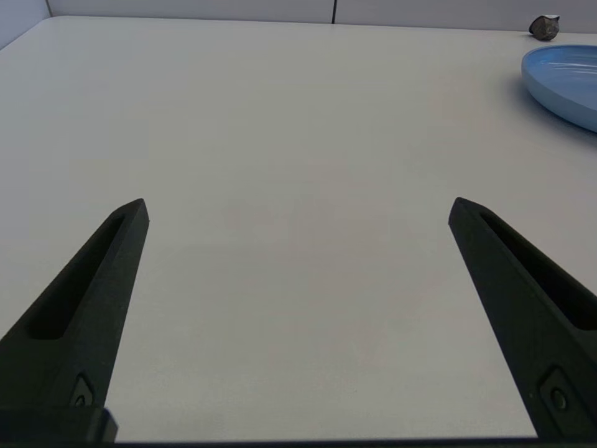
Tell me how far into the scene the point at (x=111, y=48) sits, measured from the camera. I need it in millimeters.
about 485 mm
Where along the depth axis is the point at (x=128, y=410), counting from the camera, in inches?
about 6.5 in
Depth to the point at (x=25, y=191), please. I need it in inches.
about 10.6 in
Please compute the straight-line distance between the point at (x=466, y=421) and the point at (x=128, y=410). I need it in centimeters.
about 14.5 cm
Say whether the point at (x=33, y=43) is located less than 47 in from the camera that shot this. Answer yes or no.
yes
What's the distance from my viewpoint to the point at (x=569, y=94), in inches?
about 17.3 in
